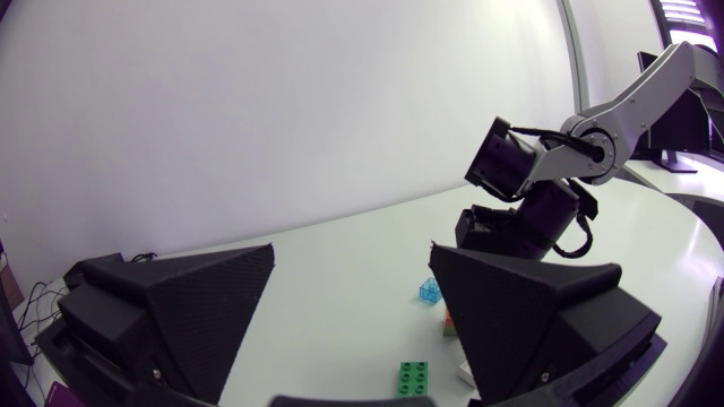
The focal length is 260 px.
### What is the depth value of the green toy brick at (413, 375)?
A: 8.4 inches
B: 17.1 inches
A

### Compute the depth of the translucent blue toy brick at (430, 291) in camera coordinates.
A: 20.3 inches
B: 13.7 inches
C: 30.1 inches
B

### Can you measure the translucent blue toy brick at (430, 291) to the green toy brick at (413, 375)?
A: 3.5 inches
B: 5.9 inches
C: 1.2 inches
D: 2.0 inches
B

